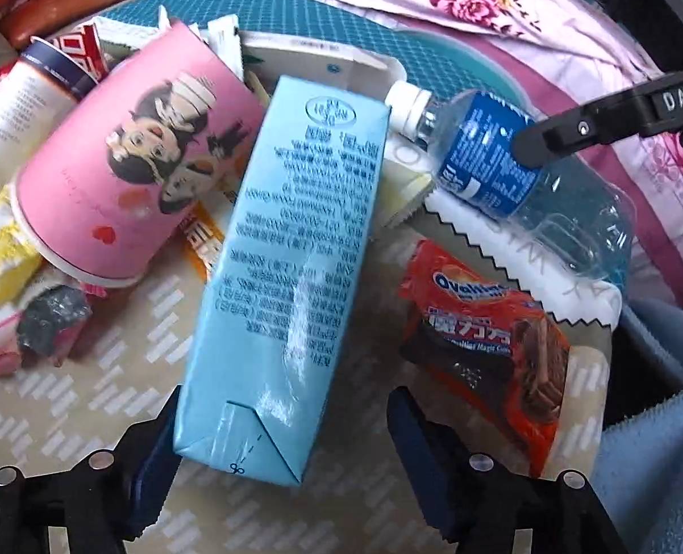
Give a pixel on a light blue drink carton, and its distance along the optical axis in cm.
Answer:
[293, 272], 8.9 cm

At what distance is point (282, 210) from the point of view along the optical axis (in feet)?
0.299

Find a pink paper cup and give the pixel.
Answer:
(140,164)

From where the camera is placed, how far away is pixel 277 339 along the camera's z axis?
3.40 inches

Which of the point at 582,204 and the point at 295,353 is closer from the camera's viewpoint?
the point at 295,353

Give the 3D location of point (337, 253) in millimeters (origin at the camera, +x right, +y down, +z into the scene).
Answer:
(-1, -6, 91)

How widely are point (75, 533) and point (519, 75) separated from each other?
2.319 feet

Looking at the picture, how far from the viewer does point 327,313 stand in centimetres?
8.8

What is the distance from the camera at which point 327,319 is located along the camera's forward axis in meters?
0.088

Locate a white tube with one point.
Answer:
[9,130]

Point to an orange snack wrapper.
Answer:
(486, 334)

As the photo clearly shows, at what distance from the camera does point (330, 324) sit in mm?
88

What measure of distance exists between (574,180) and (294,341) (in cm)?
18.1

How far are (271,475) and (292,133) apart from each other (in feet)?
0.319

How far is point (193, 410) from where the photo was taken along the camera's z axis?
77mm

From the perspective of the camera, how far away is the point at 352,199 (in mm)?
96

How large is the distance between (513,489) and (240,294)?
8.2 centimetres

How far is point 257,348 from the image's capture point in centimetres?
8.5

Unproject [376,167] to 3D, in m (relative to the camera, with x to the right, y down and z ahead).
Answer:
(0.011, -0.032, 0.100)

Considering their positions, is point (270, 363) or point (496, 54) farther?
point (496, 54)
